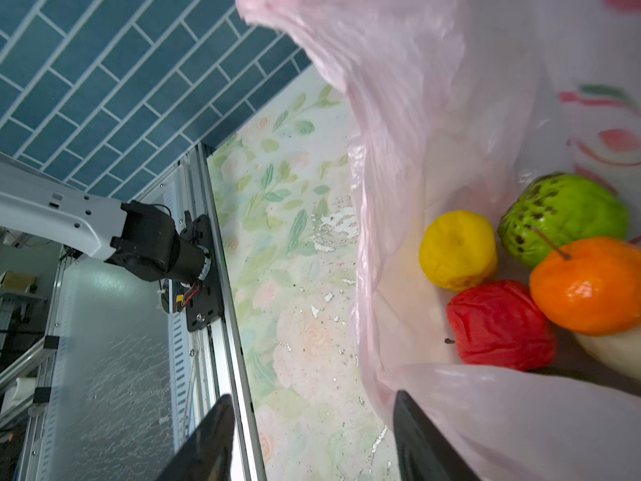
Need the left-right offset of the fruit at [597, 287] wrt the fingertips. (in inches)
Approximately 6.7 inches right.
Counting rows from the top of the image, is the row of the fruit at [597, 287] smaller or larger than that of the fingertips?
The row number is smaller for the fruit at [597, 287].
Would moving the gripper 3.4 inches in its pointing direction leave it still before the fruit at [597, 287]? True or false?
False
